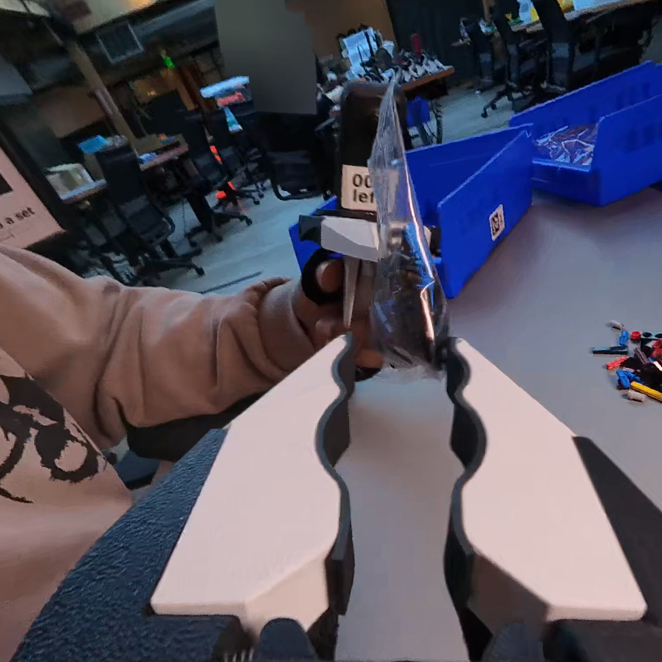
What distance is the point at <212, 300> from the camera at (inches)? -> about 17.7 in
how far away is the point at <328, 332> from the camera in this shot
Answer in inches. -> about 13.6 in
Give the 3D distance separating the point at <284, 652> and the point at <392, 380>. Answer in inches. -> about 13.9 in
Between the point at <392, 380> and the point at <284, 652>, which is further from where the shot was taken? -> the point at <392, 380>
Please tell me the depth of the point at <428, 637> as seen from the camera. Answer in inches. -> about 7.8 in
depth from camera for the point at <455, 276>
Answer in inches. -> about 18.7 in
